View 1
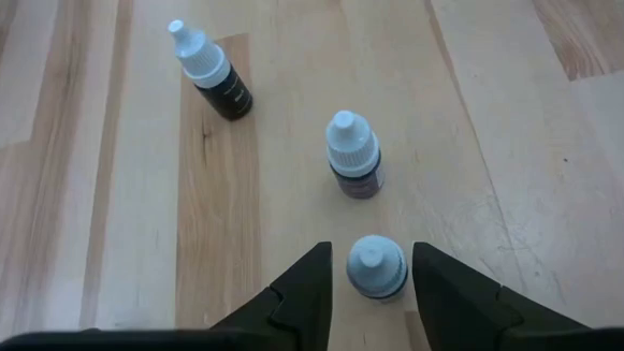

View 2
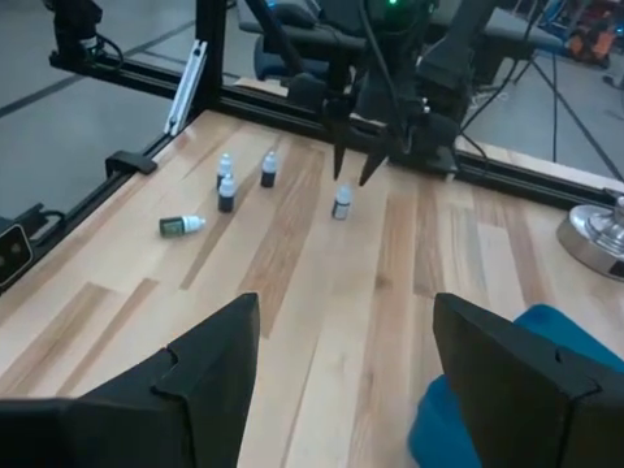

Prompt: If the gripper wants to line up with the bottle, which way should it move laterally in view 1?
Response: left

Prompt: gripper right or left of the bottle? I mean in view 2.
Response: right

